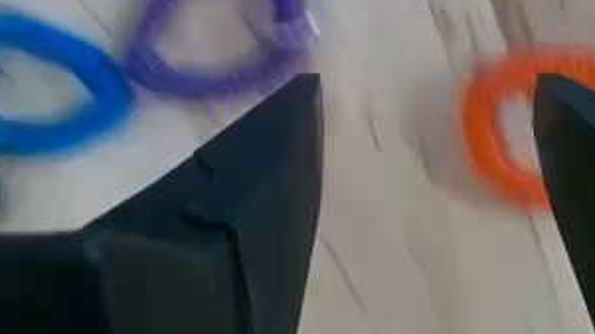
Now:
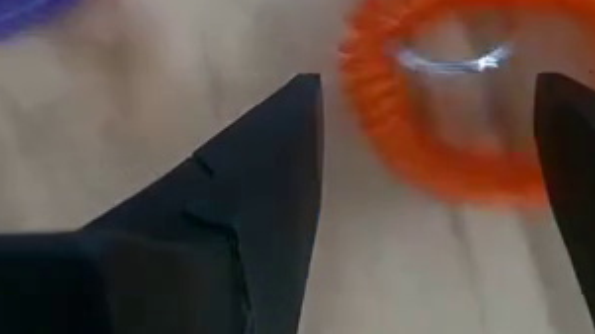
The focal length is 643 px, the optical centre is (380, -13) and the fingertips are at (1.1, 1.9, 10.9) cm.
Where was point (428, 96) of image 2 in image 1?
[508, 139]
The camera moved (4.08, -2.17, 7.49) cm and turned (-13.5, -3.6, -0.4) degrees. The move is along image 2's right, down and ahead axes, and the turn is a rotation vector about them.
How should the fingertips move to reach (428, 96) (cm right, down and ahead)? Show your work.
Same point in image 1: (508, 139)
Lens distortion: small
Without the rotation = (508, 139) rotated by (13.5, 3.6, 0.4) degrees = (546, -13)
Parallax in x = 546 - 428 = 118 px
Pixels from centre = 546 - 380 = 166 px
Depth = (focal length · move right - pixels from centre · move ahead) / parallax = (643 · 4.08 - 166 · 7.49) / 118 = (2623.44 - 1243.34) / 118 = 1380.1 / 118 = 11.7 cm
Right of the camera = (x - centre x) · depth / focal length = (428 - 380) · 11.7 / 643 = 0.9 cm
Down from the camera = (y - centre y) · depth / focal length = (96 - (-13)) · 11.7 / 643 = 2.0 cm
Offset = (right, down, depth) - fingertips = (0.9, 2.0, 11.7) - (1.1, 1.9, 10.9) = (-0.2, 0.1, 0.8) cm
Is that point where the fingertips would close? maybe
